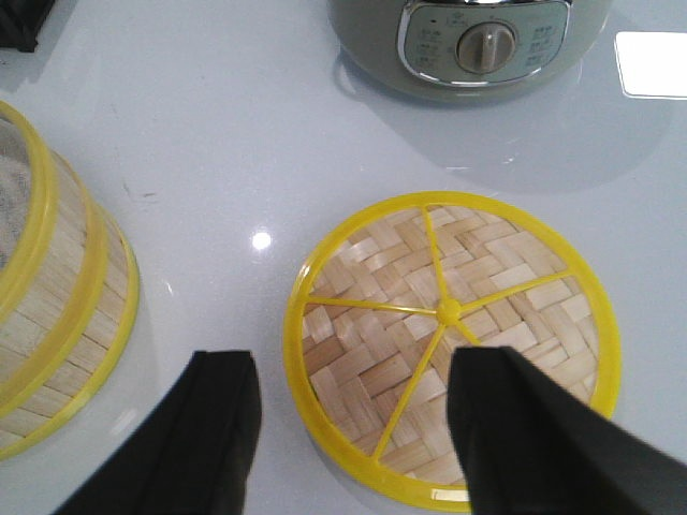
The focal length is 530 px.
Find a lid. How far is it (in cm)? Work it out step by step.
Pixel: (427, 274)
Edge pixels: (310, 431), (574, 251)
Size in the image = sqrt((574 - 310)**2 + (431 - 251)**2) = 320 px
Real size ~ 22.1 cm
Distance = focal length * real size / size in the image = 530 * 22.1 / 320 = 36.6 cm
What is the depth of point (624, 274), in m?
0.39
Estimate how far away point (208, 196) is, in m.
0.44
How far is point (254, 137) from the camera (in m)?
0.47
